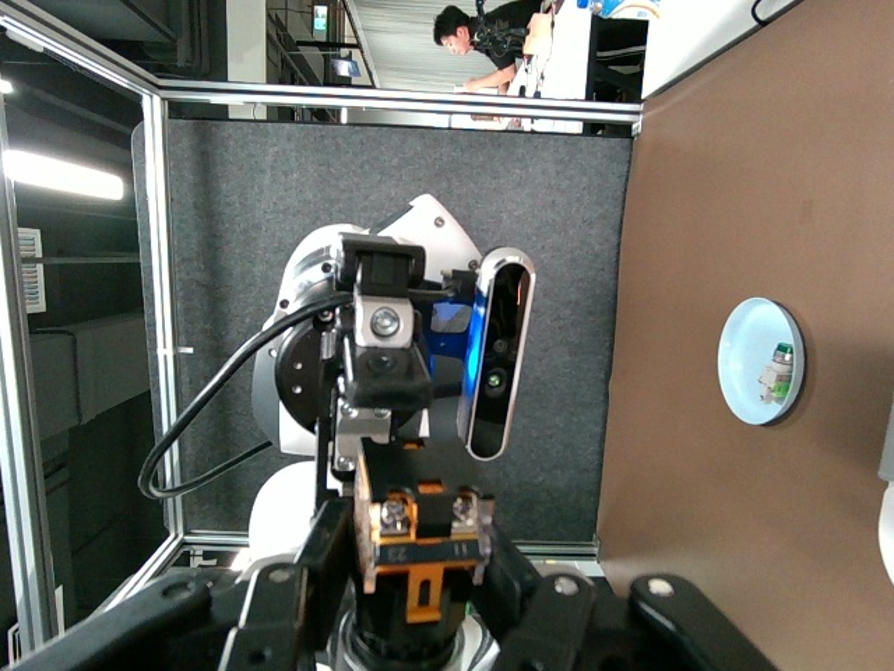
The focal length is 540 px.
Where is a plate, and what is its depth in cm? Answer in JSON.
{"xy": [759, 325], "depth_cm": 78.2}
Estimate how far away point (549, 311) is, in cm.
145.5
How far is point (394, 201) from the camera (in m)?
1.42
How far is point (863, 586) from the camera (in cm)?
59.8
